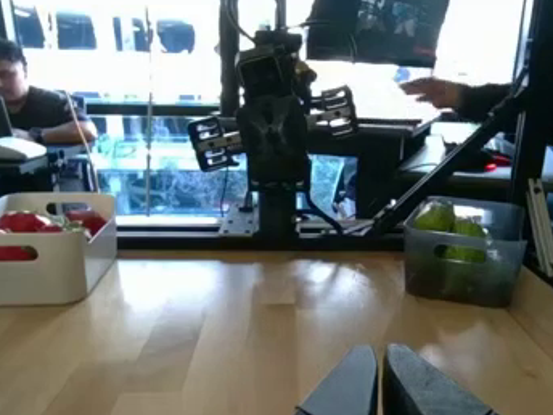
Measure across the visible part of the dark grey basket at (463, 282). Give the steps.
Actual span: about 13.2 cm
Edge pixels: (405, 245), (523, 257)
Span in pixels = sqrt((523 - 405)^2 + (257 - 245)^2) = 119 px
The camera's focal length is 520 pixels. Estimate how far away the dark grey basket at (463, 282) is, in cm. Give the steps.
Depth = focal length * actual span / span in pixels = 520 * 13.2 / 119 = 57.7 cm
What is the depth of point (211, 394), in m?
0.419
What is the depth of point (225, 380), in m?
0.440
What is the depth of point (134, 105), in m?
3.350
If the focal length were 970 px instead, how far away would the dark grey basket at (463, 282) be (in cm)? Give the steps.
Depth = focal length * actual span / span in pixels = 970 * 13.2 / 119 = 107.6 cm
